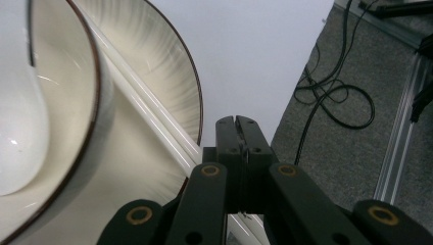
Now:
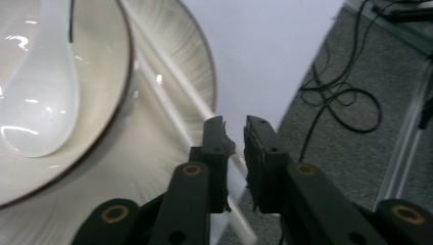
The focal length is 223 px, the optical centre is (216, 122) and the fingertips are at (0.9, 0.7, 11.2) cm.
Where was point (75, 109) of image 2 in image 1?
[44, 135]
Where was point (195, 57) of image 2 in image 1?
[179, 71]
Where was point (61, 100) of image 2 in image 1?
[28, 127]
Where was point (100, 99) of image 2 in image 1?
[75, 123]
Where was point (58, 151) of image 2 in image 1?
[29, 186]
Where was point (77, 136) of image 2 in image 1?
[49, 167]
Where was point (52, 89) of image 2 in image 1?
[15, 115]
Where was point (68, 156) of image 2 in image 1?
[41, 191]
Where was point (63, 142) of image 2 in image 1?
[35, 174]
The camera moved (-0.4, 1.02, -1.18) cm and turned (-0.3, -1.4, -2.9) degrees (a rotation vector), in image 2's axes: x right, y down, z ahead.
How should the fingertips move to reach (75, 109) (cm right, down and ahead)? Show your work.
Match in image 1: (44, 135)
Lens distortion: small
With the camera's turn undone = (44, 135) rotated by (0.3, 1.4, 2.9) degrees = (52, 125)
Parallax in x = 52 - 75 = -23 px
Pixels from centre = 52 - 216 = -164 px
Depth = (focal length × move right - pixels from centre × move ahead) / parallax = (223 × (-0.4) - (-164) × (-1.18)) / (-23) = (-89.2 - 193.52) / (-23) = -282.72 / (-23) = 12.3 cm
Right of the camera = (x - centre x) × depth / focal length = (75 - 216) × 12.3 / 223 = -7.8 cm
Down from the camera = (y - centre y) × depth / focal length = (109 - 122) × 12.3 / 223 = -0.7 cm
From the fingertips = (right, down, depth) - fingertips = (-7.8, -0.7, 12.3) - (0.9, 0.7, 11.2) = (-8.7, -1.4, 1.1) cm
Would the fingertips close on that exact spot? no
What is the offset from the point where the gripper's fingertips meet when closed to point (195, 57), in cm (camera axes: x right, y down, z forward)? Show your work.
Match in image 1: (179, 71)
Lens distortion: small
With the camera's turn undone = (179, 71) rotated by (0.3, 1.4, 2.9) degrees = (187, 68)
Parallax in y = 68 - 57 = 11 px
Pixels from centre = 68 - 122 = -54 px
Depth = (focal length × move down - pixels from centre × move ahead) / parallax = (223 × 1.02 - (-54) × (-1.18)) / 11 = (227.46 - 63.72) / 11 = 163.74 / 11 = 14.9 cm
Right of the camera = (x - centre x) × depth / focal length = (195 - 216) × 14.9 / 223 = -1.4 cm
Down from the camera = (y - centre y) × depth / focal length = (57 - 122) × 14.9 / 223 = -4.3 cm
From the fingertips = (right, down, depth) - fingertips = (-1.4, -4.3, 14.9) - (0.9, 0.7, 11.2) = (-2.3, -5.0, 3.7) cm
Would the fingertips close on that exact spot? no
